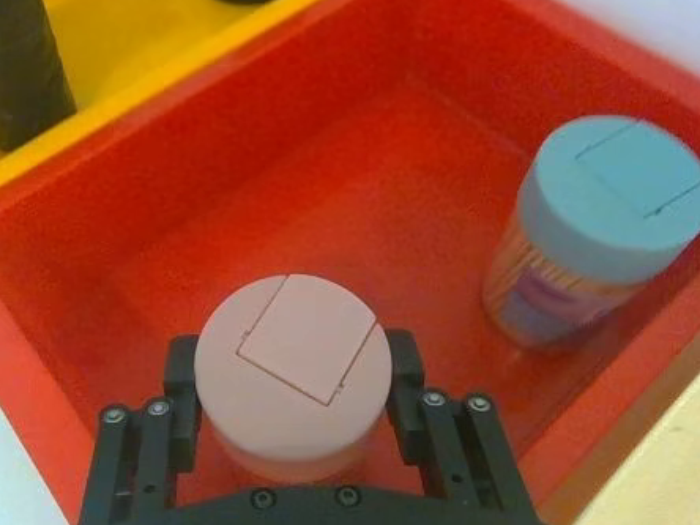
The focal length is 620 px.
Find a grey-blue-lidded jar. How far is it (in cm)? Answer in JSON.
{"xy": [617, 194], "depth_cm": 17.6}
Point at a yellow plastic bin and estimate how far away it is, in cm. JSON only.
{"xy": [136, 24], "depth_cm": 35.5}
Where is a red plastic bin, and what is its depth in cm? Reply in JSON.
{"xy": [353, 150], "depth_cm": 29.7}
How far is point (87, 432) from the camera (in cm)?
16.2
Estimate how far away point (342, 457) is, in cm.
15.1
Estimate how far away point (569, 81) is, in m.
0.248
